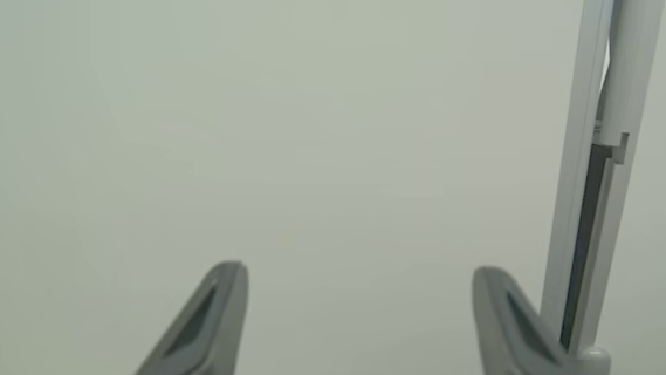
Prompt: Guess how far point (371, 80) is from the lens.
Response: 60.1 cm

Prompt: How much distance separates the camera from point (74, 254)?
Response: 67.2 cm

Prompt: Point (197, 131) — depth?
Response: 62.6 cm

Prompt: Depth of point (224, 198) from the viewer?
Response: 64.3 cm

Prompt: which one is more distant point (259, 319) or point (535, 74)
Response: point (259, 319)

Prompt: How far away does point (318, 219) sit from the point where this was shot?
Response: 64.3 cm

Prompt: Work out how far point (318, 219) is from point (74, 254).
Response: 28.8 cm

